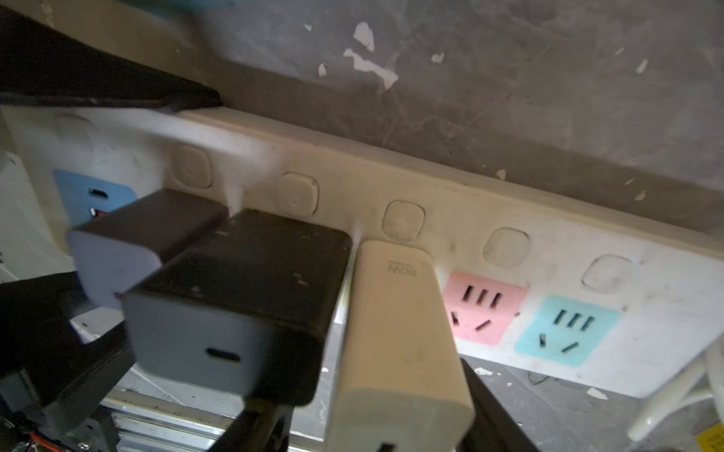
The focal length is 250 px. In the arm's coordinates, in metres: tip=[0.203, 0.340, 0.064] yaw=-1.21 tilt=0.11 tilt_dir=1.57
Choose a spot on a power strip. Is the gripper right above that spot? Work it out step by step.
Power strip: pixel (612, 267)
Where the gripper would land: (379, 277)
Offset right in the picture ≈ 0.091 m
Offset up in the picture ≈ 0.032 m
Picture right, in the arm's axes = (cos(yaw), sin(yaw)) = (cos(-1.21), sin(-1.21)) = (0.353, -0.936)
Picture up, in the arm's axes = (-sin(yaw), cos(yaw)) = (0.936, 0.353)
Move = offset right * picture right + offset up * picture up = 0.091 * (0.353, -0.936) + 0.032 * (0.936, 0.353) = (0.062, -0.074) m
Goal = tip + move = (0.203, 0.340) + (0.062, -0.074) = (0.265, 0.266) m
Distance to move = sqrt(0.062^2 + (-0.074)^2) = 0.097 m
Lined up (within 0.02 m)? 0.097 >= 0.02, so no
